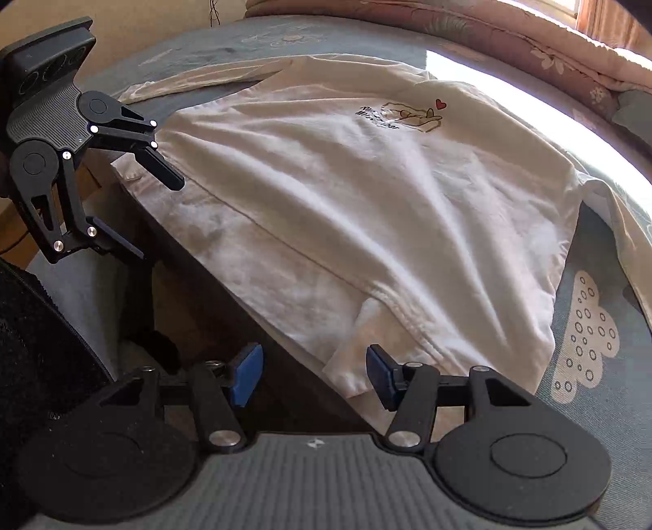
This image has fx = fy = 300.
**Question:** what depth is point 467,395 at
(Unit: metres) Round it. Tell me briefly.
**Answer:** I'd estimate 0.08 meters.

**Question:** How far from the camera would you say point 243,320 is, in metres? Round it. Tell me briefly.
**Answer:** Roughly 0.20 meters.

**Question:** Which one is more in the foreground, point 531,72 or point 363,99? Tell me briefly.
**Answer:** It's point 363,99.

